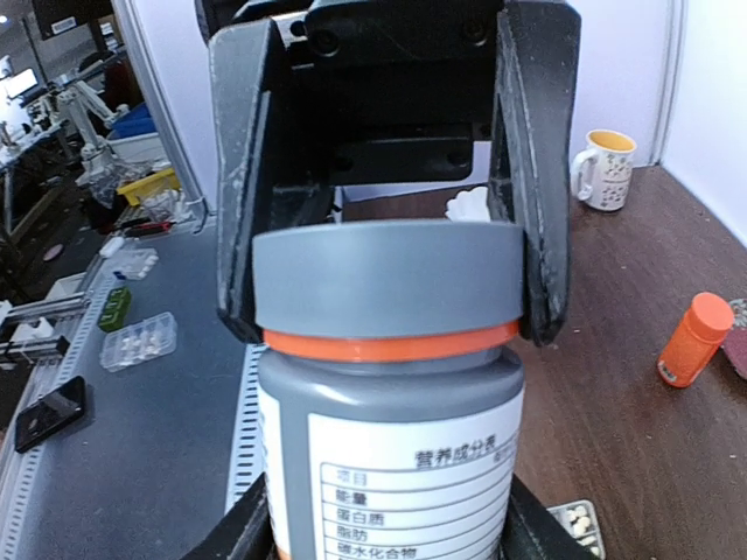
Query: Looking from the camera, on which side of the cap at 388,281 would you find the orange bottle at 695,338, left or right?
Result: Right.
Query: A crop window is centered on the orange bottle at 695,338. To re-center it on the cap at 388,281, which way should it slide, left or right?
Result: Left.
Query: Which would use up more space in a suitcase: the cap at 388,281 or the orange bottle at 695,338?
Result: The orange bottle.
Query: Assuming they are the same real size, which would fill less of this camera's frame, the orange bottle at 695,338 or the cap at 388,281?
Result: The orange bottle.
